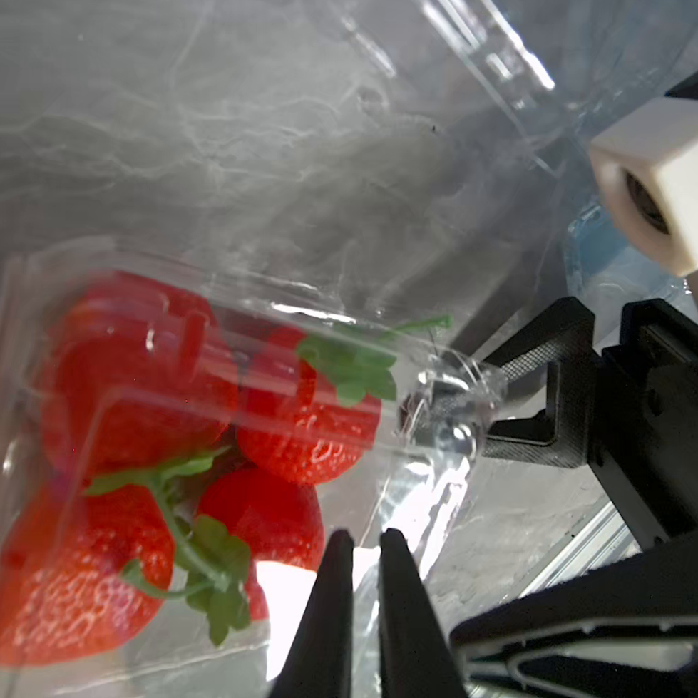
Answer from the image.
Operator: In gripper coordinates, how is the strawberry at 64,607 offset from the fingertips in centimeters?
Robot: left: 6.4, down: 1.2, back: 0.2
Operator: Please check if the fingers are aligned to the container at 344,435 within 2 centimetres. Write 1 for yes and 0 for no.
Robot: 1
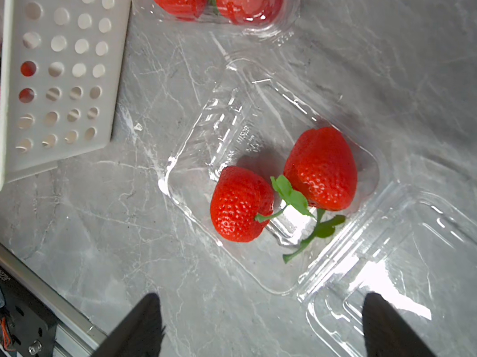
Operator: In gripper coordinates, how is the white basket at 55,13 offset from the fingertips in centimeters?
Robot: left: 12.3, up: 7.1, forward: 12.5
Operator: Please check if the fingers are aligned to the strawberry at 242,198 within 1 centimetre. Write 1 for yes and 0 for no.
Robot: 0
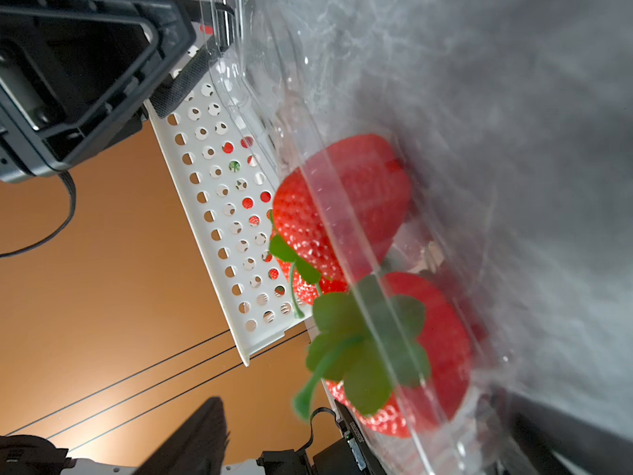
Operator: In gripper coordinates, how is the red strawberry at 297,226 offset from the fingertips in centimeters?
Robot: left: 1.8, up: 4.6, forward: 2.6
